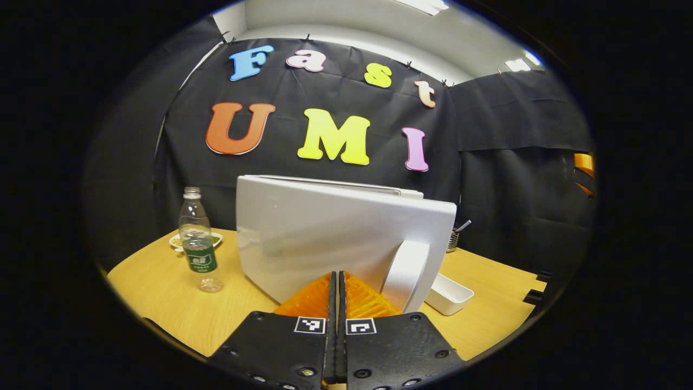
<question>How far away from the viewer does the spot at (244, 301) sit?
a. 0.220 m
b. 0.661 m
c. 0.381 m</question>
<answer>a. 0.220 m</answer>
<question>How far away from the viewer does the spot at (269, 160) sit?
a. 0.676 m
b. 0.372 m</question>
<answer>a. 0.676 m</answer>
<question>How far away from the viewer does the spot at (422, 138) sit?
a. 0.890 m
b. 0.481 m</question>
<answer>a. 0.890 m</answer>
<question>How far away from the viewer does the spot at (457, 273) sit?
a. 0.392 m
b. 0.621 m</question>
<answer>a. 0.392 m</answer>
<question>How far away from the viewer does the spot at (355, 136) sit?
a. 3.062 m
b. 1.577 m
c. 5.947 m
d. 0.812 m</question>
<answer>d. 0.812 m</answer>
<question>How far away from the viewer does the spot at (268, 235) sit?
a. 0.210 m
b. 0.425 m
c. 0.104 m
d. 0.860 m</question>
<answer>a. 0.210 m</answer>
